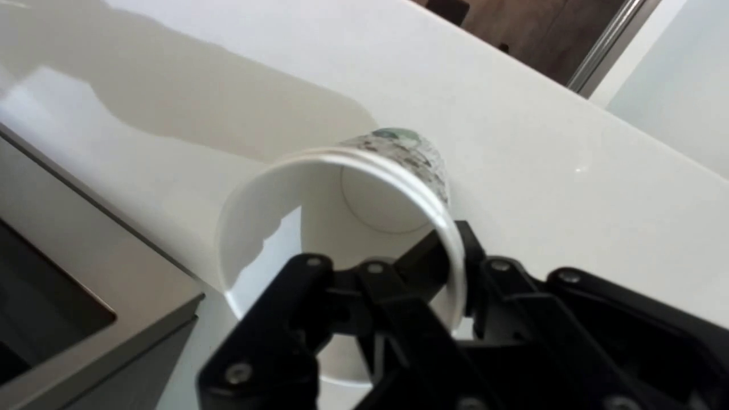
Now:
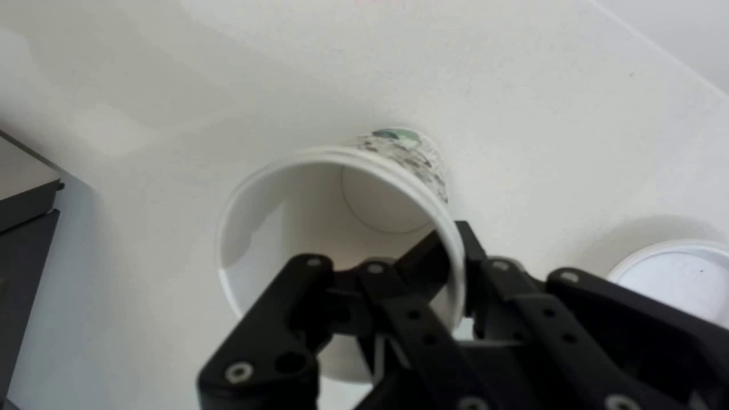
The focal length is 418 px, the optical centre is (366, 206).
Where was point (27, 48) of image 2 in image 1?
[183, 182]
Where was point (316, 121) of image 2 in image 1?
hidden
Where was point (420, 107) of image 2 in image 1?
[520, 240]
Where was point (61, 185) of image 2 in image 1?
[201, 296]
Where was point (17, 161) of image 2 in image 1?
[170, 276]
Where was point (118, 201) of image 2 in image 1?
hidden
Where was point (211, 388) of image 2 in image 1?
on the gripper
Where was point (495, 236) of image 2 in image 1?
hidden
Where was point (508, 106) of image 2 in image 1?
[608, 243]
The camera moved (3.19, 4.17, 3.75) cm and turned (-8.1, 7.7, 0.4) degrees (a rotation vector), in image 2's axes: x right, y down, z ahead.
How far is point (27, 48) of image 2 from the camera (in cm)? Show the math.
Match in image 1: (183, 182)
Lens distortion: small
With the camera's turn undone = (183, 182) rotated by (8.1, -7.7, -0.4) degrees = (107, 119)
Parallax in x = 107 - 27 = 80 px
Pixels from centre = 107 - 366 = -259 px
Depth = (focal length * move right - pixels from centre * move ahead) / parallax = (418 * 3.19 - (-259) * 3.75) / 80 = (1333.42 - (-971.25)) / 80 = 2304.67 / 80 = 28.8 cm
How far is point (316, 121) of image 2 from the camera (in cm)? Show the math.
Match in image 1: hidden, so can't triangulate
Depth ≈ 26.9 cm
